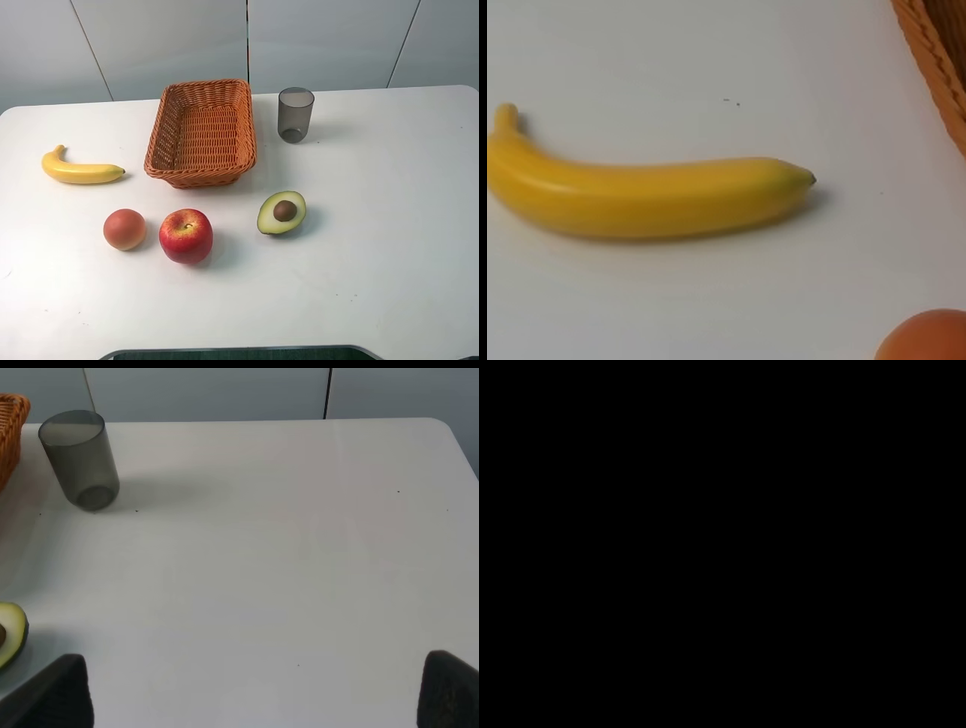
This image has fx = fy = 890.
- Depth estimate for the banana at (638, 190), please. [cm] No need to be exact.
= 46
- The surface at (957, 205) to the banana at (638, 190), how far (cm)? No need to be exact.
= 17
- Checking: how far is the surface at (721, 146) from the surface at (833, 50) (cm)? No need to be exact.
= 11
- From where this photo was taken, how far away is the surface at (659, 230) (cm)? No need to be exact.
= 46
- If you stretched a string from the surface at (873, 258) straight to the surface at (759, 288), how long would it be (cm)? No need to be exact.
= 6
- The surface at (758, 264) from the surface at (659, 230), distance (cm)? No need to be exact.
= 5
